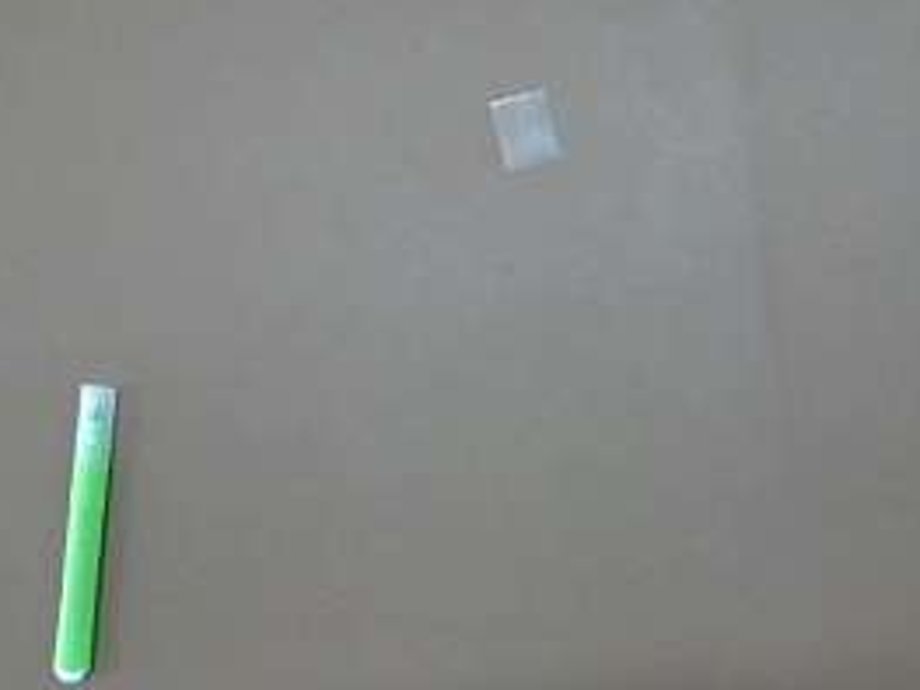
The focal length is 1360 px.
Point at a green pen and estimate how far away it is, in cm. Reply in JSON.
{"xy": [89, 537], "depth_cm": 59.9}
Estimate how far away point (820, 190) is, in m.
0.570
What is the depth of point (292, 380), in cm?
59.3
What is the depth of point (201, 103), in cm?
58.8
